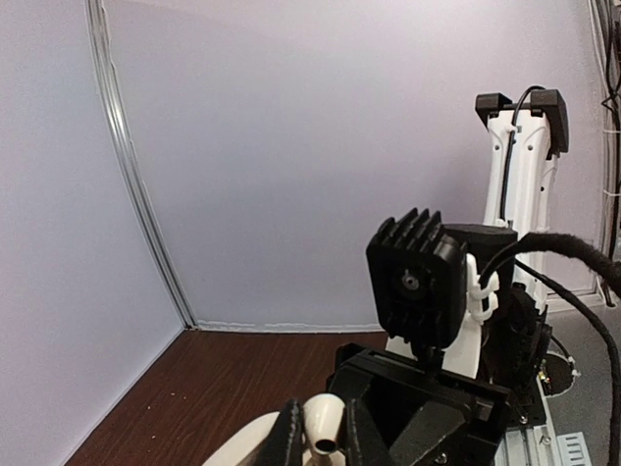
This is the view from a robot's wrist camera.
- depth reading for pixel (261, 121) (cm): 60.9
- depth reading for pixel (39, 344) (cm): 46.0
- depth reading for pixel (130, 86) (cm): 67.0
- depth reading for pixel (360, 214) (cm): 61.8
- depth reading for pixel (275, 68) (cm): 56.3
